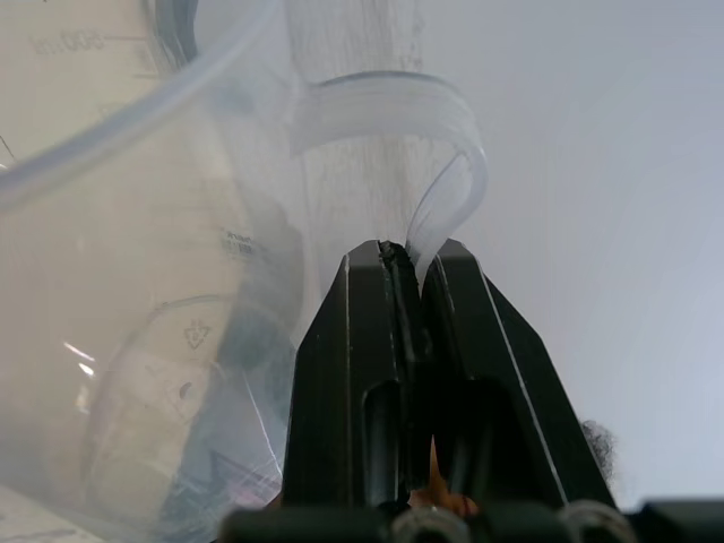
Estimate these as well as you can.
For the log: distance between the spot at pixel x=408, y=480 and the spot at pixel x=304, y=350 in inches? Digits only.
1.0
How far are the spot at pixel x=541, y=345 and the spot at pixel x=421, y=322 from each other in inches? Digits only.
0.7
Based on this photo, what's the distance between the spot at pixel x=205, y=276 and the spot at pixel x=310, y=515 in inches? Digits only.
5.0
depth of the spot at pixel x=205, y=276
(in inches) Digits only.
6.3
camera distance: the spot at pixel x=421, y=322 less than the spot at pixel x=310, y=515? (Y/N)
N.
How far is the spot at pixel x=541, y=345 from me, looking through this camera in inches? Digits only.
2.4
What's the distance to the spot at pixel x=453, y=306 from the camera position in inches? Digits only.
2.5
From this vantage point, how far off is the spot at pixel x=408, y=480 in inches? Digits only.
2.6
